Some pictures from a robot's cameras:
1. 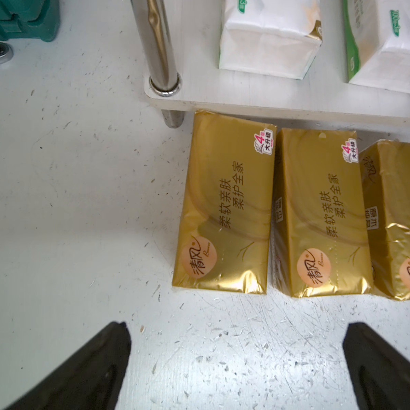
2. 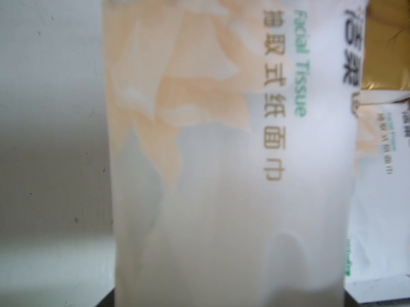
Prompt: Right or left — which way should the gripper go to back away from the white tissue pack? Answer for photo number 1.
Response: Left.

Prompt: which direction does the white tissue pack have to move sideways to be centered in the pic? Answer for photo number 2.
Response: Left.

